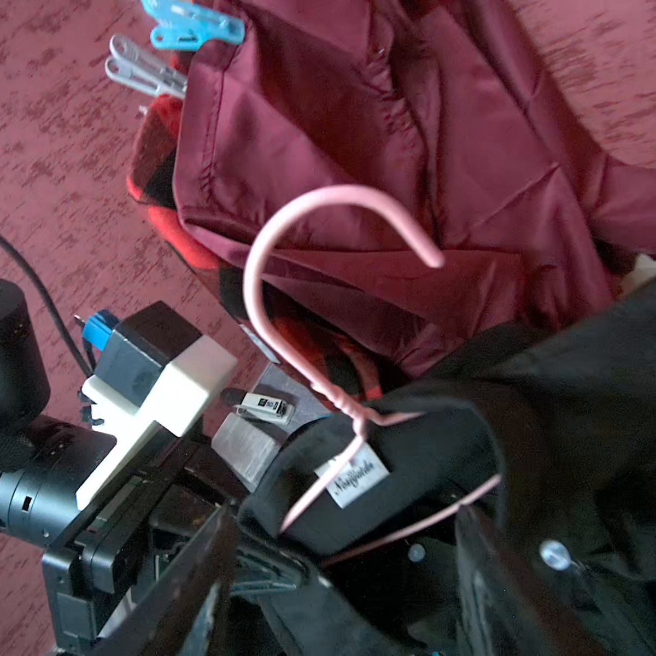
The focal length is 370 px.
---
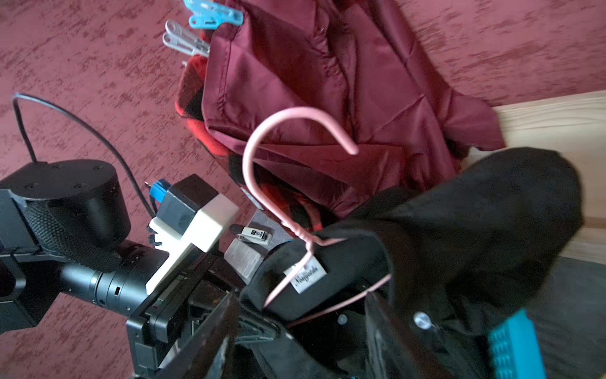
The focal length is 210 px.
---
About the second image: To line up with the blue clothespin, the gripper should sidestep left.
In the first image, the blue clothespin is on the left.
